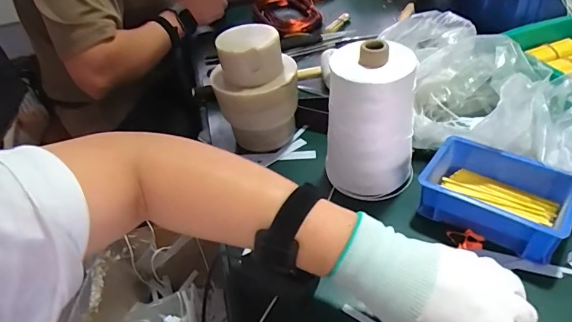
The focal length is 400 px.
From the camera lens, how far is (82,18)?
28.03 inches

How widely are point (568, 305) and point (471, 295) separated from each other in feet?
0.488

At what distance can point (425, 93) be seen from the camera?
0.545 meters

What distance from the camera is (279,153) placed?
569 mm

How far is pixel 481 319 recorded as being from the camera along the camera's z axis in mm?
273

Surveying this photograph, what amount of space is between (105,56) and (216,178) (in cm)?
51.2

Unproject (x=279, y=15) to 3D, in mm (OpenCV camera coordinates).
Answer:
(-12, -340, 952)

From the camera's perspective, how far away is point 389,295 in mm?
291

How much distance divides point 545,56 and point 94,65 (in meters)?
0.750

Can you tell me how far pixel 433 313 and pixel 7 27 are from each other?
2.657 meters

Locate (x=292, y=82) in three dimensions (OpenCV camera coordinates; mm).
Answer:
(9, -98, 506)

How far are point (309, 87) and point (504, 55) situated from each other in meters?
0.298

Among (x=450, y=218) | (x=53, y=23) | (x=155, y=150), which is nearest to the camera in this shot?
(x=155, y=150)

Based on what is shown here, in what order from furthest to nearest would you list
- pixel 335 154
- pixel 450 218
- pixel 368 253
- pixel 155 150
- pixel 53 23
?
pixel 53 23 → pixel 335 154 → pixel 450 218 → pixel 155 150 → pixel 368 253

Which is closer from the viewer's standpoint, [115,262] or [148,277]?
[115,262]

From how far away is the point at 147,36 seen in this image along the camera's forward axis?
811 mm

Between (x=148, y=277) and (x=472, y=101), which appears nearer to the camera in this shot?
(x=472, y=101)

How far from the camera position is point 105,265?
834mm

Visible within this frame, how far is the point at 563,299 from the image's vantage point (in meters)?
0.356

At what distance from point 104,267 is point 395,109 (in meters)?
0.693

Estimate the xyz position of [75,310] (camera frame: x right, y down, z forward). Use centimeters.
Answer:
(-38.6, 27.7, 74.7)

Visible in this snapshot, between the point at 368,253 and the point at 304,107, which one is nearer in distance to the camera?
the point at 368,253

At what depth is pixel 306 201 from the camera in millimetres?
325
